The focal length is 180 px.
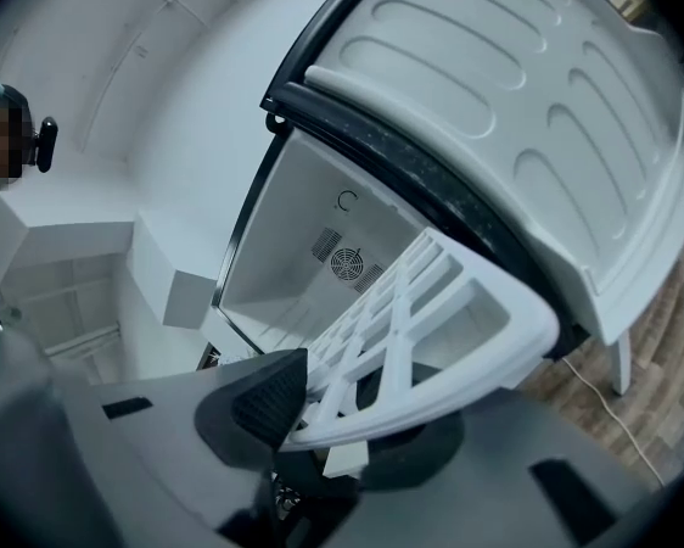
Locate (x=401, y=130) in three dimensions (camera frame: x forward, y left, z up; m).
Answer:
(0.111, -0.045, 0.103)

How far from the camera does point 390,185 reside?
15.5cm

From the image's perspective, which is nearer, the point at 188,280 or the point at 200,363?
the point at 188,280

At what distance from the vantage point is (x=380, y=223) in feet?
1.25

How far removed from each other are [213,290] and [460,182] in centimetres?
94.1

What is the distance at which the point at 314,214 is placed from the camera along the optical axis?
393mm

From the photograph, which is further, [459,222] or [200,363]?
[200,363]

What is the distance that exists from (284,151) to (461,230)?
209 mm

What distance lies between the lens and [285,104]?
125 millimetres

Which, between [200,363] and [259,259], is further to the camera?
[200,363]

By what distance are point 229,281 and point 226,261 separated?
0.04m

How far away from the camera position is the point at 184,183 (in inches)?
27.07

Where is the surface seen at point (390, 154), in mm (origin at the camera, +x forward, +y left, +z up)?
(119, -37, 88)

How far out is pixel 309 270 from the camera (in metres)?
0.47

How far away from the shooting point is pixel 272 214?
0.26 metres

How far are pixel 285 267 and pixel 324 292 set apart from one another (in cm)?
12.5

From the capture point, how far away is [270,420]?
0.244 ft

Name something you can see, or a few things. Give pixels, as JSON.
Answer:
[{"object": "open door", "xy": [510, 115]}, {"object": "shelf", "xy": [425, 322]}]
